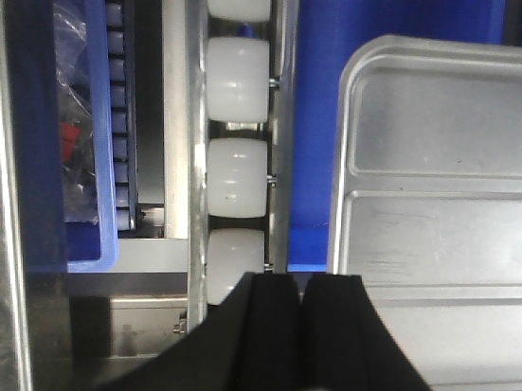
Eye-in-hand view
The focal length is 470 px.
(1) With the tray at pixel x=475, y=238 as the reference, is the rollers to its left or right in the image?
Solution: Left.
(2) Is the rollers under 9 millimetres wide?
Solution: No.
